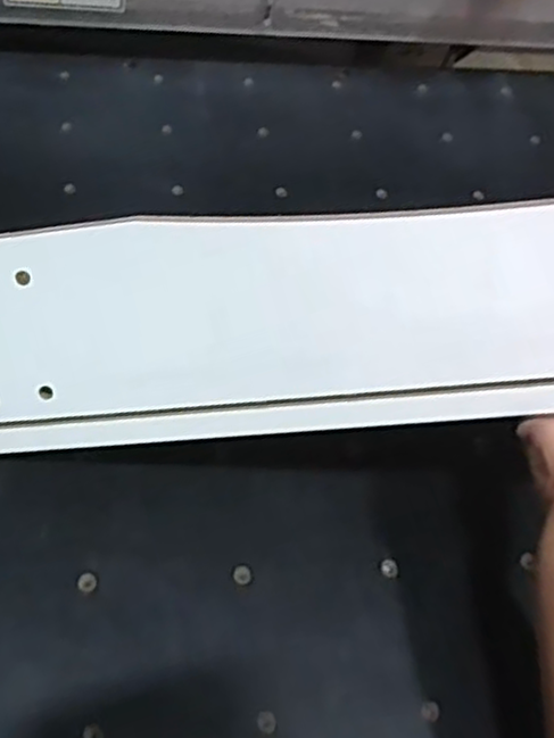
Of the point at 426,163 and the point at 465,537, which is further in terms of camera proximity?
the point at 426,163

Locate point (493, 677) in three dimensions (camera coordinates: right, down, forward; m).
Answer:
(0.108, 0.159, 0.458)

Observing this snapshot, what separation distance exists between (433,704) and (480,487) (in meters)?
0.138

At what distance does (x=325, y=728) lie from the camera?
41.4 centimetres

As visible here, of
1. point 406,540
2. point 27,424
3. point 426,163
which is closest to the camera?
point 27,424

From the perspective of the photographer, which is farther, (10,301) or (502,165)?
(502,165)

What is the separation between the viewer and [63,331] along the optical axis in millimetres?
413

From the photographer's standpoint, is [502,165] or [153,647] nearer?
[153,647]

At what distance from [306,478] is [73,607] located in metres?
0.154

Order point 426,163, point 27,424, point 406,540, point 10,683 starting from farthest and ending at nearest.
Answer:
point 426,163, point 406,540, point 27,424, point 10,683

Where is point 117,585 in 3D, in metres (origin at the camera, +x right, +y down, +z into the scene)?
(-0.086, 0.113, 0.425)

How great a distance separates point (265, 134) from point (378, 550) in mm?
365

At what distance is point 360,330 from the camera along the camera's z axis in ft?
1.344

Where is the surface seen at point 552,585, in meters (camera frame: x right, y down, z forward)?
(0.119, 0.096, 0.396)

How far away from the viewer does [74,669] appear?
15.56 inches

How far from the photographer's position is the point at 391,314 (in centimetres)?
40.7

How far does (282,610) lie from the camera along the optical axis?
441 mm

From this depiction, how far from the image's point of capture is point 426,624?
18.05 inches

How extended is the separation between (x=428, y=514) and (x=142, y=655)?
0.616ft

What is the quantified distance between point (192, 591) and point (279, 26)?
494 millimetres

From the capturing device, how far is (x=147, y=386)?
42.4cm

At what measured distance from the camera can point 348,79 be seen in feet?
2.458

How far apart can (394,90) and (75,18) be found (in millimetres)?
293
